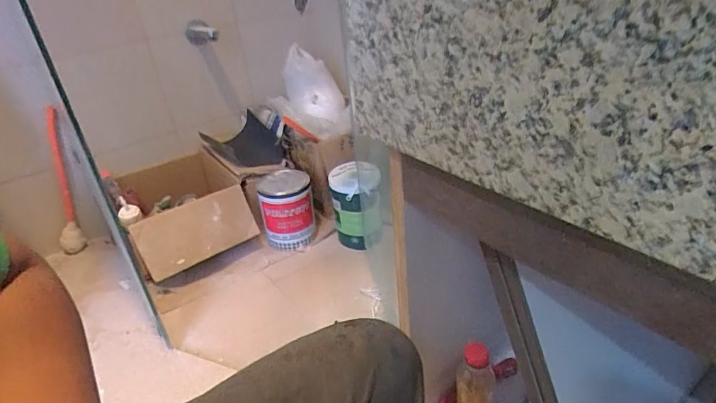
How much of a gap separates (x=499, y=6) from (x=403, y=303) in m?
0.362

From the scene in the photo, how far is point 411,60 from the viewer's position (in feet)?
1.129

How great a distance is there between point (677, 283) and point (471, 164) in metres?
0.148

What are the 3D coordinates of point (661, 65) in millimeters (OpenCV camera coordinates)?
(143, -64, 214)

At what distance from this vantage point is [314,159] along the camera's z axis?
143.7cm

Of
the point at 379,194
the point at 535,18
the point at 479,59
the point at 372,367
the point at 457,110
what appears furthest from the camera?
the point at 379,194

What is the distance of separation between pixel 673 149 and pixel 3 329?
1.223 ft

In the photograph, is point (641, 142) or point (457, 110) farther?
point (457, 110)

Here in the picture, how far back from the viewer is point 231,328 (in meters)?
1.201

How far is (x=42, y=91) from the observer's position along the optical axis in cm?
118.2

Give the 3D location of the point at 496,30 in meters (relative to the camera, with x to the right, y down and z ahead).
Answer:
(0.084, -0.104, 0.276)

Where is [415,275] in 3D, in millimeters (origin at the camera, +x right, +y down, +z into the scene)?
(87, 112, 686)

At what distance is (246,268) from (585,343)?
967mm

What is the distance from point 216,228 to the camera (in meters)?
1.304

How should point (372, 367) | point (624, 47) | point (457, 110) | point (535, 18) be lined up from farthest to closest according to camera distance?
point (372, 367) → point (457, 110) → point (535, 18) → point (624, 47)

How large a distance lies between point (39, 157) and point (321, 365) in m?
1.269

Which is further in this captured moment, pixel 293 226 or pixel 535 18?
pixel 293 226

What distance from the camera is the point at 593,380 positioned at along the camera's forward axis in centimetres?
54.3

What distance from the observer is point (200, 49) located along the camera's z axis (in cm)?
145.0

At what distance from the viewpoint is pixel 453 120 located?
1.094 feet

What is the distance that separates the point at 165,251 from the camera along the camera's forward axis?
48.26 inches

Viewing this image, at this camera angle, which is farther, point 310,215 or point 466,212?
point 310,215
